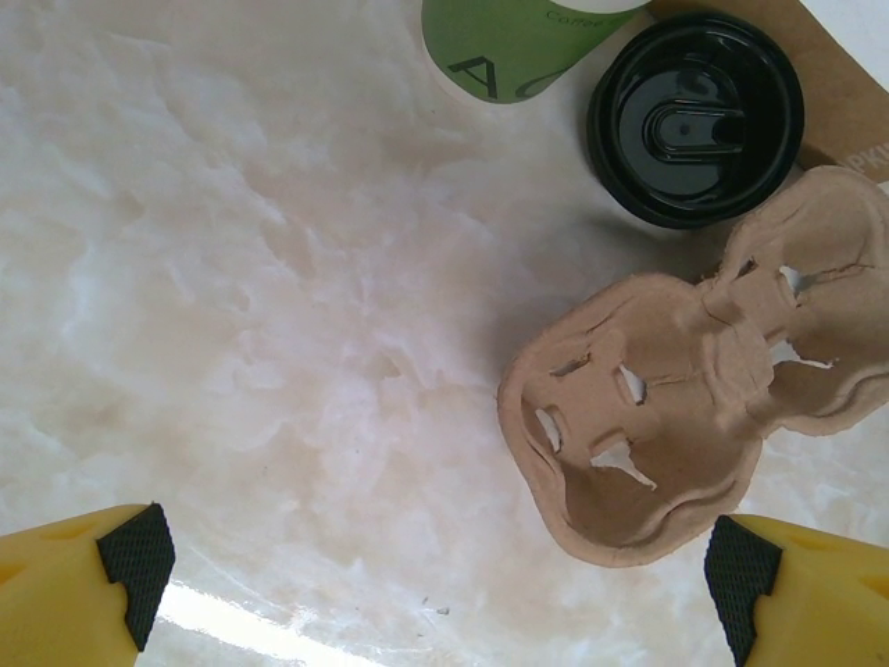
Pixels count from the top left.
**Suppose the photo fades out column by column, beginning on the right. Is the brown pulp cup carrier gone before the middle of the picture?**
Yes

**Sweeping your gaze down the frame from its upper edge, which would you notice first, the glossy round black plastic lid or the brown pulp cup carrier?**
The glossy round black plastic lid

